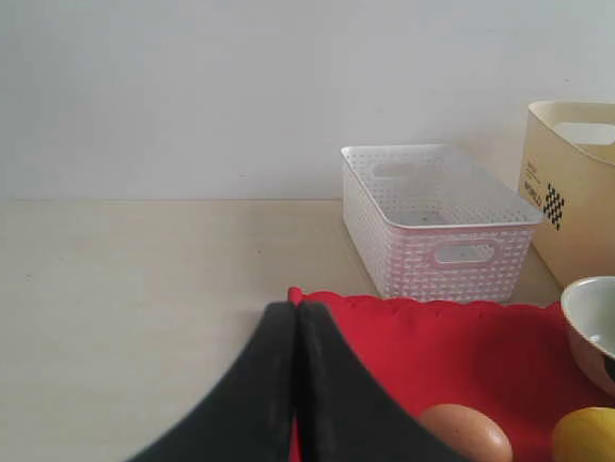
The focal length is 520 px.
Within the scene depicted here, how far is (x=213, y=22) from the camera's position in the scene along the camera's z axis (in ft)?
1.970

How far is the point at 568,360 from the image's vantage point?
1.430ft

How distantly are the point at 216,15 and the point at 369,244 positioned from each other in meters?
0.319

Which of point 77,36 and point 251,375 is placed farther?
point 77,36

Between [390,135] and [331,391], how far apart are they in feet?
2.049

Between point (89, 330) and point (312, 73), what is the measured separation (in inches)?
15.07

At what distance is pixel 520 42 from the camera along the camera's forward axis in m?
0.636

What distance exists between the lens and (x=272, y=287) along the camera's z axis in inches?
20.66

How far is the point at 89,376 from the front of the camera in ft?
1.352

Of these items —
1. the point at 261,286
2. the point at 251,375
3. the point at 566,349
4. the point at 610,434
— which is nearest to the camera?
the point at 251,375

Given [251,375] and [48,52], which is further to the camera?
[48,52]

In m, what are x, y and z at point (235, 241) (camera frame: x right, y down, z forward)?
(-0.083, 0.012, 0.605)

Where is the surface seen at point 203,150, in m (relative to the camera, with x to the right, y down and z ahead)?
(-0.135, -0.104, 0.671)

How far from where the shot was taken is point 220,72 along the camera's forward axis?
627mm

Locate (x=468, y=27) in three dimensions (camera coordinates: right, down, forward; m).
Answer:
(0.192, -0.243, 0.623)

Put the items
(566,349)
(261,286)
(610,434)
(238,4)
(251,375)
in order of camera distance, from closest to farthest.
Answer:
1. (251,375)
2. (610,434)
3. (566,349)
4. (261,286)
5. (238,4)

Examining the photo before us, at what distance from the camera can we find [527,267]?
1.867 feet

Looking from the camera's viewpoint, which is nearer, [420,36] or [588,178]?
[588,178]

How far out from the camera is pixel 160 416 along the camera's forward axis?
380 mm

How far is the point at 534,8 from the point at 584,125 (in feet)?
0.531

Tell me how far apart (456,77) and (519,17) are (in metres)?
0.096

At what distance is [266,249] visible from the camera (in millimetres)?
590

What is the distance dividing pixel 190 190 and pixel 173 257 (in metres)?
0.150
